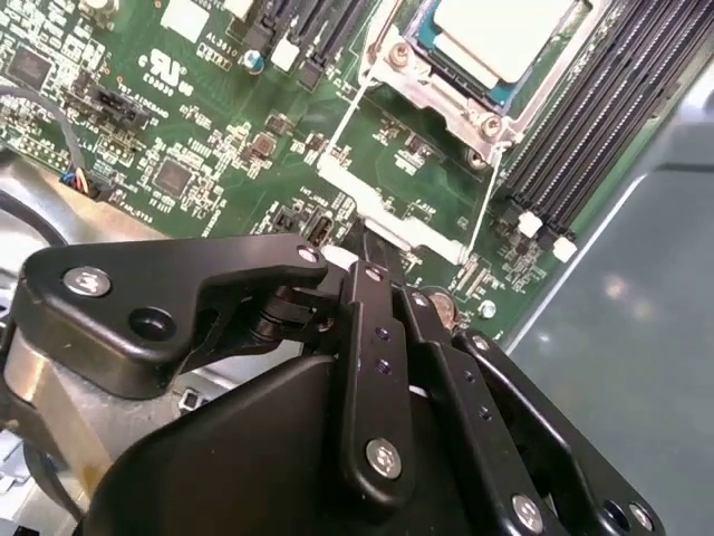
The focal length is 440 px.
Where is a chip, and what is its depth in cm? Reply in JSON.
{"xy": [28, 67], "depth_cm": 15.4}
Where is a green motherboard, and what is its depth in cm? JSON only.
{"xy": [221, 161], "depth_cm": 17.2}
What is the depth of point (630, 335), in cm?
15.7
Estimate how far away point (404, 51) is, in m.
0.16
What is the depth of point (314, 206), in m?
0.18
